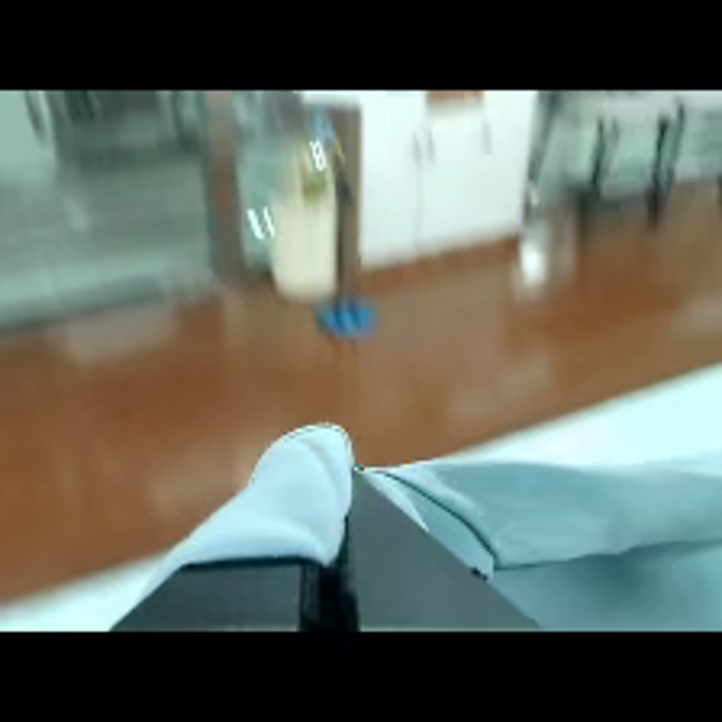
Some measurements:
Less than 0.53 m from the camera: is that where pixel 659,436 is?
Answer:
no
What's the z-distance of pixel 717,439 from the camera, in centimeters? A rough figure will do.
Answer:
114 cm from the camera.
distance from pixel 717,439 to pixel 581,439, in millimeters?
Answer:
They're about 200 mm apart.
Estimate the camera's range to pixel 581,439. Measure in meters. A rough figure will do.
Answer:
Pixel 581,439 sits about 1.15 m away.
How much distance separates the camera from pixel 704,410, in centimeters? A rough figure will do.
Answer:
Around 121 cm.
